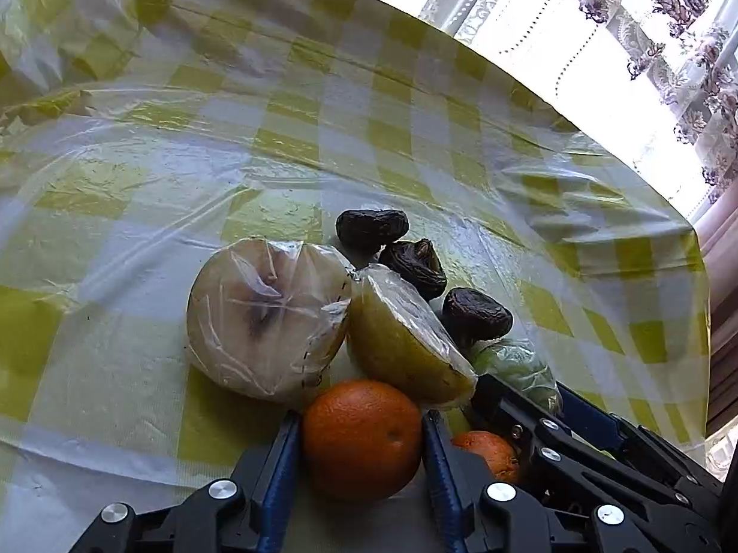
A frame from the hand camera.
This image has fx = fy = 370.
From this photo, how wide is the small orange at (361, 429) (cm)?
Answer: 3.6 cm.
How far is the pale fruit at (268, 307) from where the picture was taken (cm)?
Answer: 12.4 cm.
From the small orange at (361, 429), how far is the pale fruit at (268, 307) (cm)?
Answer: 5.2 cm.
